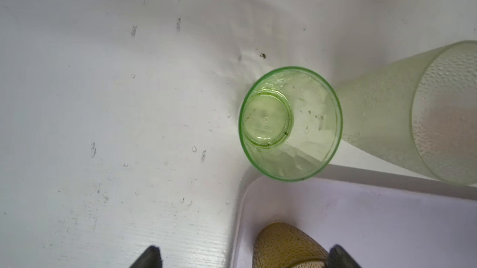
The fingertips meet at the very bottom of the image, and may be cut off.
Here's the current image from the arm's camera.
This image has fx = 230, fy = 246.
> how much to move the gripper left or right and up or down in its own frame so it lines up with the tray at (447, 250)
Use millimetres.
The alignment correction needed for the tray at (447, 250) in the gripper frame is 244 millimetres right and 159 millimetres down.
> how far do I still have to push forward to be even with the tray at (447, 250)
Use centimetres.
Ignoring sideways offset, the tray at (447, 250) is ahead of the fingertips along the tool axis by 11.8 centimetres.
